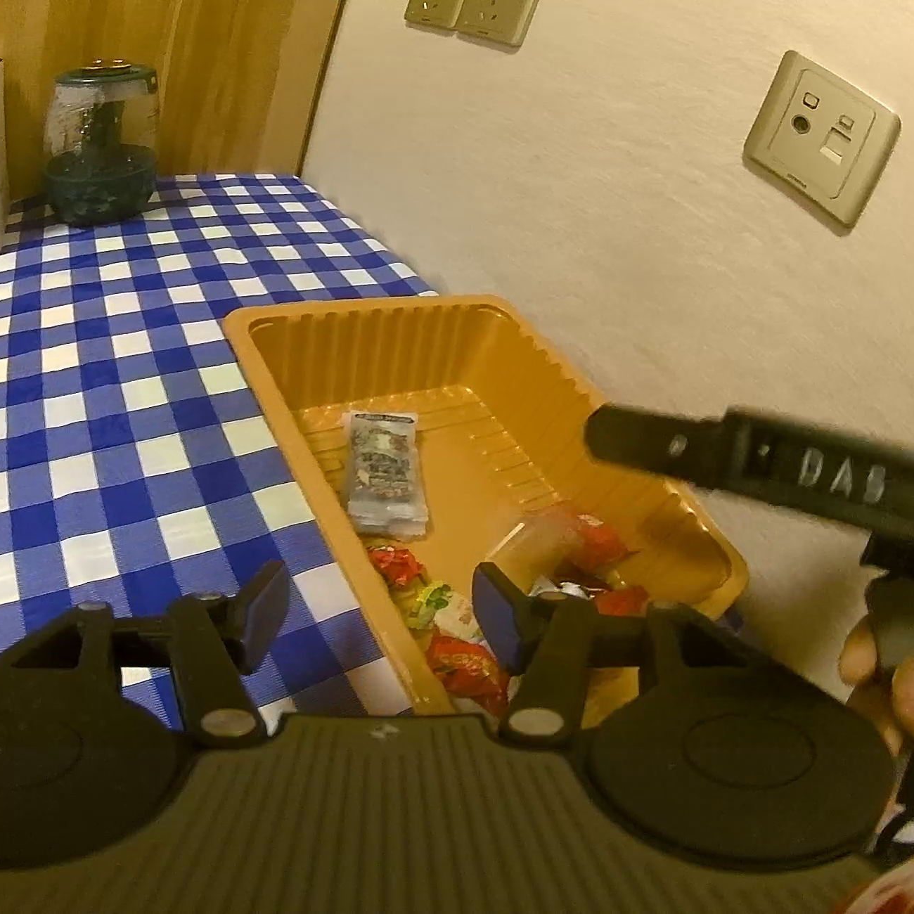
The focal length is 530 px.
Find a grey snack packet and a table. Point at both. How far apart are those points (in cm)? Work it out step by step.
Grey snack packet: pixel (387, 472), depth ~ 29.0 cm
Table: pixel (10, 436), depth ~ 26.4 cm
Gap in the image plane ~ 23.1 cm
Depth gap = 29.0 - 26.4 = 2.6 cm
Straight-line distance = sqrt(gap in the image plane**2 + depth gap**2) = sqrt(23.1**2 + 2.6**2) = 23.2 cm
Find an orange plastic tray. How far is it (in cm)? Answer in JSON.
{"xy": [510, 366], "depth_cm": 37.1}
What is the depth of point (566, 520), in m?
0.29
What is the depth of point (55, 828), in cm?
3.6
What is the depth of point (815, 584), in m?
0.25
